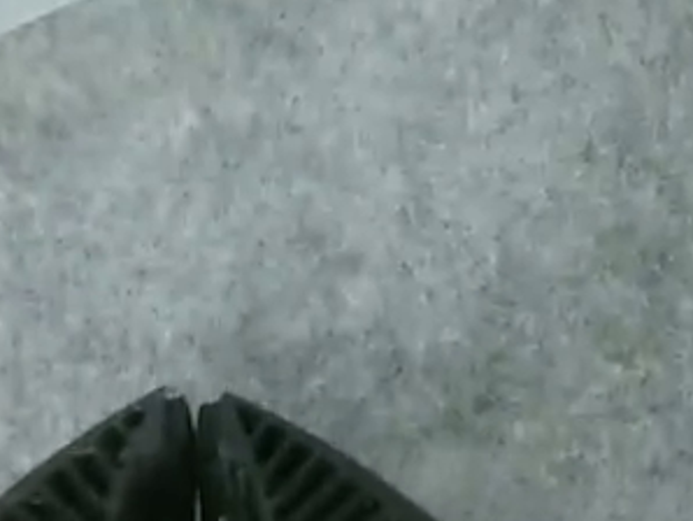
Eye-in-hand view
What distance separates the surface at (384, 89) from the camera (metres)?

0.14 metres

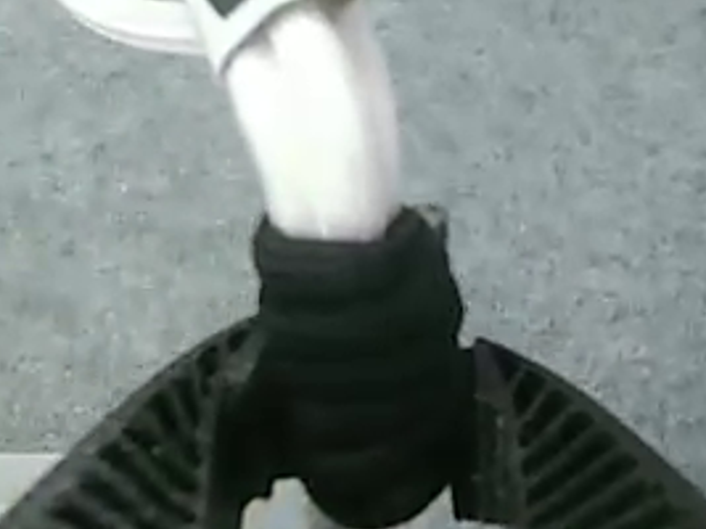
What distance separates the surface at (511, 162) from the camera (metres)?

0.40 metres

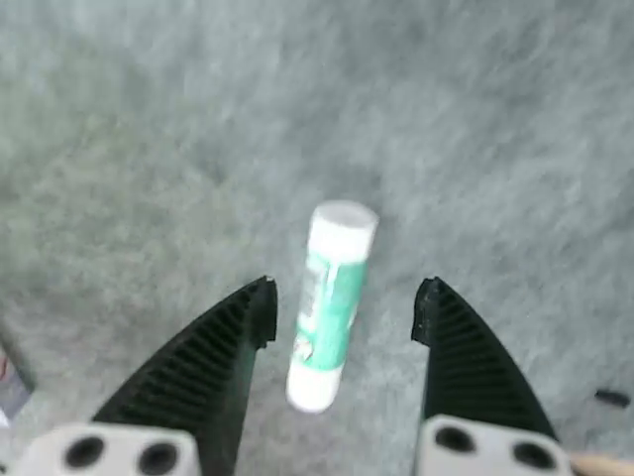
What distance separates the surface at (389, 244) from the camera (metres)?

0.15 metres

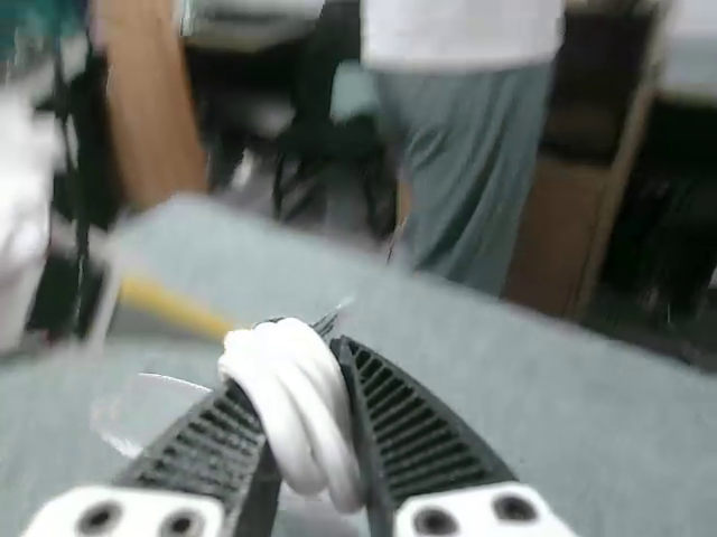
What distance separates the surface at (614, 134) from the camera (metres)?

1.20 metres

